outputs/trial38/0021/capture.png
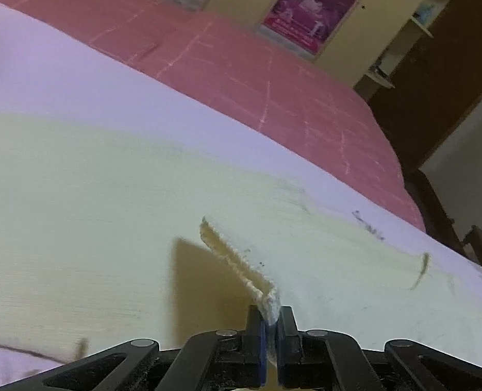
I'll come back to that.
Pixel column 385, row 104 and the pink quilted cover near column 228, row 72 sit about 2.13 m from each other.
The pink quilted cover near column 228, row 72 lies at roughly 1.14 m from the camera.
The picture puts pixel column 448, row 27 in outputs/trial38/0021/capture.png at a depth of 2.44 m.
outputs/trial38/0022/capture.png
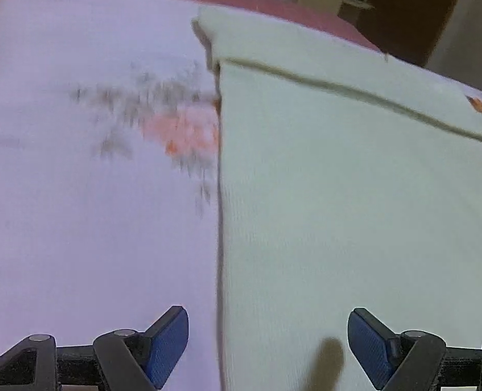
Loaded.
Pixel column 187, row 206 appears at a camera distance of 0.18 m.
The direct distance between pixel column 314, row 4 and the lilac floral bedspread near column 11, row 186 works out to 2.72 m.
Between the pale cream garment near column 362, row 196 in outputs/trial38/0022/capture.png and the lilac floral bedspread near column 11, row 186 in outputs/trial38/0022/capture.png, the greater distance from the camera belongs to the pale cream garment.
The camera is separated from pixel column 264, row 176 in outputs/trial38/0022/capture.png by 0.21 m.
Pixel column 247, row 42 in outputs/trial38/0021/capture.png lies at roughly 1.50 m from the camera.
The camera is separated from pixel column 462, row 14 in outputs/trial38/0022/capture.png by 2.79 m.
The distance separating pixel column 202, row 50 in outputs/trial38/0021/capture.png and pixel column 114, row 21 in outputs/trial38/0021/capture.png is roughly 0.30 m.
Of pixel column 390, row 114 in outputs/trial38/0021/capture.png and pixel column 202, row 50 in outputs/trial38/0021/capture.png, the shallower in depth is pixel column 202, row 50 in outputs/trial38/0021/capture.png.
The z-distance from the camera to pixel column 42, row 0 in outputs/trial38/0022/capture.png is 0.32 m.
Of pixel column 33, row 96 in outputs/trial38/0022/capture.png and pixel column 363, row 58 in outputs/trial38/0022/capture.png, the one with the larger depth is pixel column 363, row 58 in outputs/trial38/0022/capture.png.
